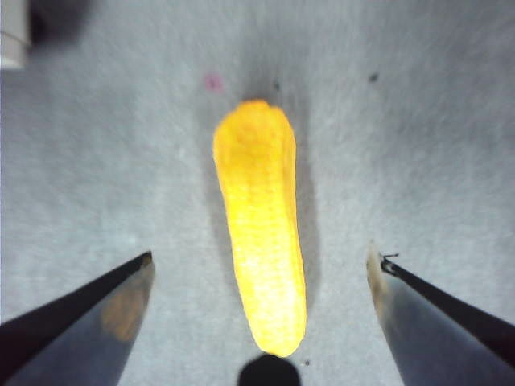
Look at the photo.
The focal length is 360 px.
(1) What's the camera depth reading for the corn?
Solution: 17 cm.
(2) The length of the corn is what?
Solution: 13 cm.
(3) Measured side to side, is the corn larger than 8 cm?
Solution: Nope.
